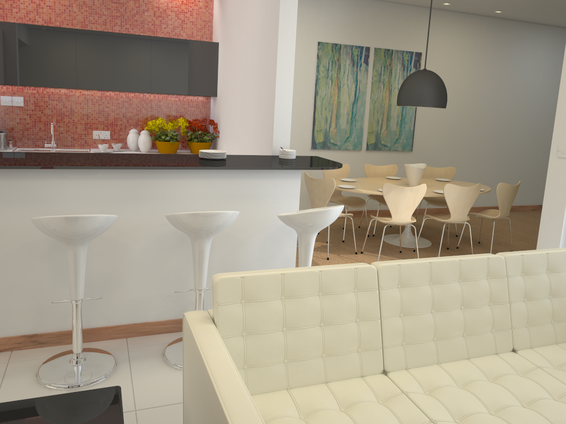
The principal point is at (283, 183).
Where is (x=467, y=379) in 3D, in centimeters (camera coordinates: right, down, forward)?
(86, 91, 227)

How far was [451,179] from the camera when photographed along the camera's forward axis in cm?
694

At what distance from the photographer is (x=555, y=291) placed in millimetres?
2699

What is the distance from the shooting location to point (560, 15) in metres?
7.42

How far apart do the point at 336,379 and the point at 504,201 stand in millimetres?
4309

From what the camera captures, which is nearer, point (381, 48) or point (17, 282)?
point (17, 282)

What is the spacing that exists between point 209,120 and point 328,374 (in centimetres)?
452

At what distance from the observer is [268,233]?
363 cm

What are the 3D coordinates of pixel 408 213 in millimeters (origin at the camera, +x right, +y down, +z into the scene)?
(1344, 330, 5230)

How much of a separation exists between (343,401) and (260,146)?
2.78 metres

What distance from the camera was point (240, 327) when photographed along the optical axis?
6.75 ft

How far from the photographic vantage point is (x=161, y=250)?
3373mm

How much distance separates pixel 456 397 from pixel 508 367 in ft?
1.51

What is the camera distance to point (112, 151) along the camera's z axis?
574 centimetres

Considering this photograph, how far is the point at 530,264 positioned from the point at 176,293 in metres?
2.28

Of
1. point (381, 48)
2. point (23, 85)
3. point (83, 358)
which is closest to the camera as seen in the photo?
point (83, 358)

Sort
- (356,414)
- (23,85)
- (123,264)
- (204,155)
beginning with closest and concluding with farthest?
(356,414) → (123,264) → (204,155) → (23,85)

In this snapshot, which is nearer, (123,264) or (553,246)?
(123,264)

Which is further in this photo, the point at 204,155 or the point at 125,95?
the point at 125,95

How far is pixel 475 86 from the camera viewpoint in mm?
7885

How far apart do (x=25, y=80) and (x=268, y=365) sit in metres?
4.65

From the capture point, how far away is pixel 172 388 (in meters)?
2.83

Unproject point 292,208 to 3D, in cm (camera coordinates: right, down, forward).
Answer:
(7, 19, 367)
